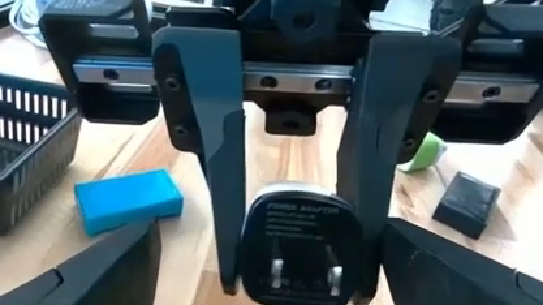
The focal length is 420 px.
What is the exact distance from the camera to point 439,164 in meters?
0.405

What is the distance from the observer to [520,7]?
0.145 m

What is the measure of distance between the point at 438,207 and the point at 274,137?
150 mm

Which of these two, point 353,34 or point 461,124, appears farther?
point 461,124

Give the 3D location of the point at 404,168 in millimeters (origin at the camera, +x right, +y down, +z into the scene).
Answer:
(115, 15, 379)

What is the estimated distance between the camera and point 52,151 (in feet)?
0.815

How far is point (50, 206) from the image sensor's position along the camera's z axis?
26.0 centimetres

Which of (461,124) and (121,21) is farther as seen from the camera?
(461,124)

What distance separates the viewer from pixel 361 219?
115 mm

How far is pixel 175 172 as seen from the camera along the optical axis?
317 millimetres

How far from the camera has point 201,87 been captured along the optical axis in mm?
131

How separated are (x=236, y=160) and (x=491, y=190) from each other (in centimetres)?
29.8

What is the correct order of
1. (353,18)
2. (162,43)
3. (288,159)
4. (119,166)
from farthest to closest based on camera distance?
(288,159) > (119,166) > (353,18) > (162,43)

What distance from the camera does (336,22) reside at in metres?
0.148

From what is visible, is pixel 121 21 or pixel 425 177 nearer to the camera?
pixel 121 21

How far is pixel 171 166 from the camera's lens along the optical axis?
0.323 metres

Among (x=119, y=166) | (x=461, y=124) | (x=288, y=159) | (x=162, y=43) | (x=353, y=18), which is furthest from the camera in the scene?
(x=288, y=159)

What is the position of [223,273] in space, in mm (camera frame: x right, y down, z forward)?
(-13, 31, 108)

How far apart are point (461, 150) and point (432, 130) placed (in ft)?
0.947

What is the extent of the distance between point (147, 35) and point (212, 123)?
5.0 centimetres

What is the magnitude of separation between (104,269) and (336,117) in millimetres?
395

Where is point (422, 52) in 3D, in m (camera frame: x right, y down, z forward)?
(0.045, -0.030, 0.132)

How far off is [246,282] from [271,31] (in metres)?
0.087
